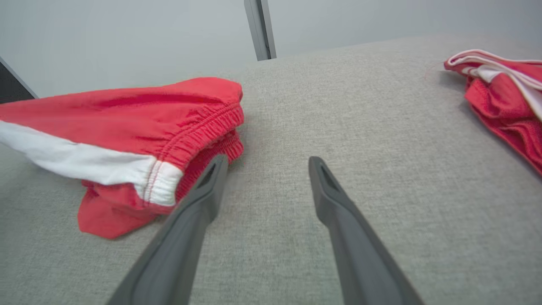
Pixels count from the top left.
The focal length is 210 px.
How far does point x=490, y=76 lie from the point of view of this shot?
0.163 m

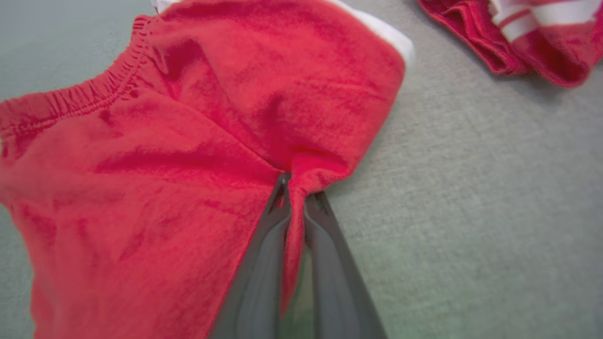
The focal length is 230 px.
How far does point x=112, y=24 lie from the point of view of this shot?
0.193 m

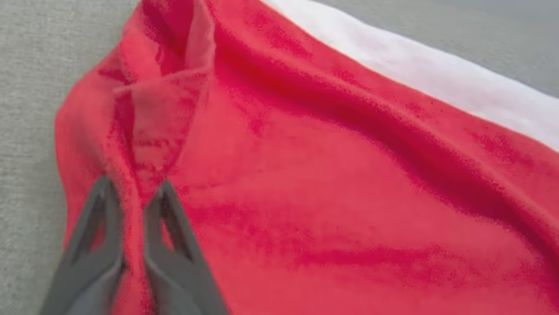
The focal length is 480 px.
How far does point x=555, y=129 lie from the point of view of this shot?
0.262 m

